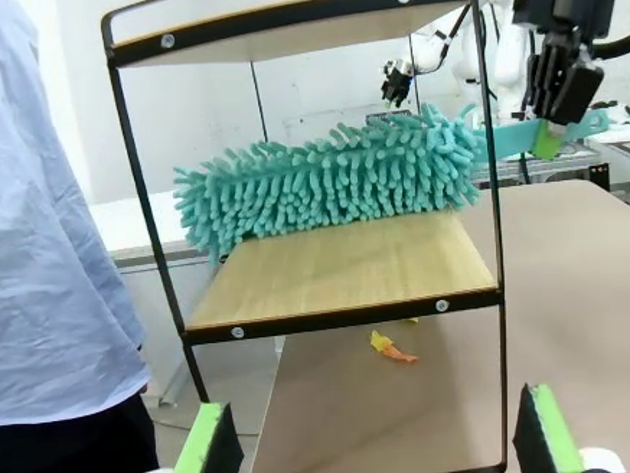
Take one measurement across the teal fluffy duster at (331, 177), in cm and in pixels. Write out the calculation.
Real size ≈ 7.6 cm
Endpoints: (324, 140), (341, 223)
Apparent size = sqrt((341 - 324)^2 + (223 - 140)^2) = 85 px
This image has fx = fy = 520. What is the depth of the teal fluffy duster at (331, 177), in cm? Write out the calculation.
Depth = focal length * real size / apparent size = 520 * 7.6 / 85 = 46.5 cm
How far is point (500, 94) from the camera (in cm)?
192.2
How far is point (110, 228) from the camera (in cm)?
137.0
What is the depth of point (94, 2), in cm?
177.8
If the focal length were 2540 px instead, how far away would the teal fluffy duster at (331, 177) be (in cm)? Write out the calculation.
Depth = focal length * real size / apparent size = 2540 * 7.6 / 85 = 227.1 cm
